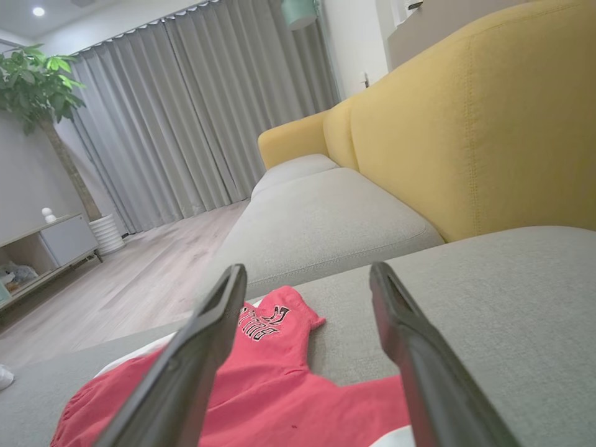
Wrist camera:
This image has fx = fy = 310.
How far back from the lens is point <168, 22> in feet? about 10.9 feet
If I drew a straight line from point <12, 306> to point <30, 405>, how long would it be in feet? about 9.1 feet
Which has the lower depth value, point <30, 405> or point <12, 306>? point <30, 405>
